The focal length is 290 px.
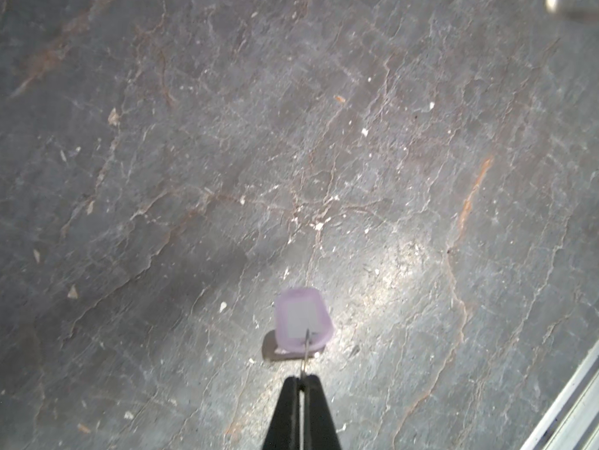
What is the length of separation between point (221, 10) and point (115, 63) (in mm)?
65

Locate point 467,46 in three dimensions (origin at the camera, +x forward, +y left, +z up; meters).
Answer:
(0.205, -0.119, 0.117)

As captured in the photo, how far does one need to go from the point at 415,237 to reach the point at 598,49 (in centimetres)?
21.7

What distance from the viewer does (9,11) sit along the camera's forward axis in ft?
0.481

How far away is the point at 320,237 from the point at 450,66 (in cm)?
14.5

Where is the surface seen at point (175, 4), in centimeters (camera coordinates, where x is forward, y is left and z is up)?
(16.3, 7.0, 11.6)

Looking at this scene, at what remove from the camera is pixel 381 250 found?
187mm

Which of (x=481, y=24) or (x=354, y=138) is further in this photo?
(x=481, y=24)

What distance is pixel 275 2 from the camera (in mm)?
176

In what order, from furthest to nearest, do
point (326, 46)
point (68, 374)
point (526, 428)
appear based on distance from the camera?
point (526, 428)
point (326, 46)
point (68, 374)

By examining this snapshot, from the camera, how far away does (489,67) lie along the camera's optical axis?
0.684ft

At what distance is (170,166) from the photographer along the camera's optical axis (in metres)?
0.161

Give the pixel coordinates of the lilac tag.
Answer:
(305, 324)

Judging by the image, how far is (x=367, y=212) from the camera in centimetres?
18.5

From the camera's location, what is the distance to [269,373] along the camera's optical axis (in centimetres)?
17.0

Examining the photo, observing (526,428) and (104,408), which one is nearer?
(104,408)

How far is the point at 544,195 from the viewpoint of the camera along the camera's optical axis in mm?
216

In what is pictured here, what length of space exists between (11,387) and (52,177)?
0.100 metres
